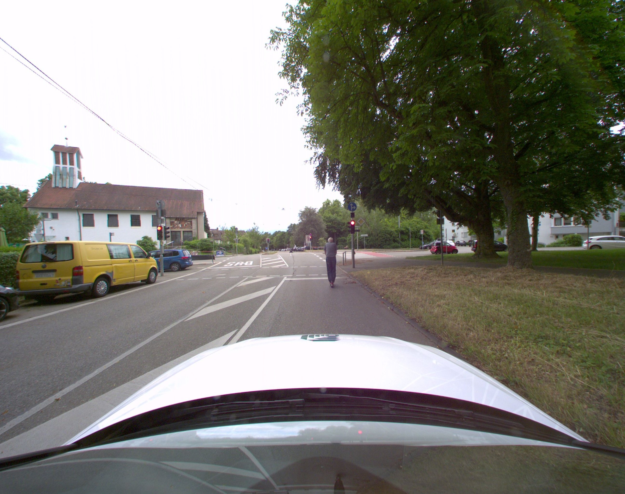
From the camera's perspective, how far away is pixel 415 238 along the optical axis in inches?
1833

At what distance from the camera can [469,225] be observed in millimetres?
15669

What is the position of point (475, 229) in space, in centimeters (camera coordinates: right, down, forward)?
(1042, -102, 1534)

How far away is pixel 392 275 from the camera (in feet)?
29.1

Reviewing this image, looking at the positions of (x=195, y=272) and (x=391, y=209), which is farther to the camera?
(x=391, y=209)

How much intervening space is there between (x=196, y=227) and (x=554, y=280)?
52.3 metres

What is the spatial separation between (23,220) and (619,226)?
64888 millimetres

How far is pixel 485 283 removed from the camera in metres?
6.25

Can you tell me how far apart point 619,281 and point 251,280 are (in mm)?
11654

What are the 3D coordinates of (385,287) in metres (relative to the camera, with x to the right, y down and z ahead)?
(2.15, 1.29, 7.38)

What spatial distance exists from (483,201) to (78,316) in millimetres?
19646

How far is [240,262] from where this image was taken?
22.8 m

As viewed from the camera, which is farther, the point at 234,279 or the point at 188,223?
the point at 188,223

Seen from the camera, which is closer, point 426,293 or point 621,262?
point 426,293

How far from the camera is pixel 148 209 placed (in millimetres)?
43923

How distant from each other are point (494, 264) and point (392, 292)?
880cm

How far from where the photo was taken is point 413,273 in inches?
348

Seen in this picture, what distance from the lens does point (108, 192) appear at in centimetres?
4456

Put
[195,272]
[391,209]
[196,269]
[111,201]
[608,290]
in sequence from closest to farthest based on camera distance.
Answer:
[608,290], [195,272], [196,269], [391,209], [111,201]

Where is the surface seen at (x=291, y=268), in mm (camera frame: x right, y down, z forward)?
(-1759, 1579, 16193)

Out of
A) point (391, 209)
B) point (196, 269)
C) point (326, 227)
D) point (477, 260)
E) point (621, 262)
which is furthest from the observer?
point (326, 227)

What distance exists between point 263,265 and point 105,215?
4056cm

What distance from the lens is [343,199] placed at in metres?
21.1
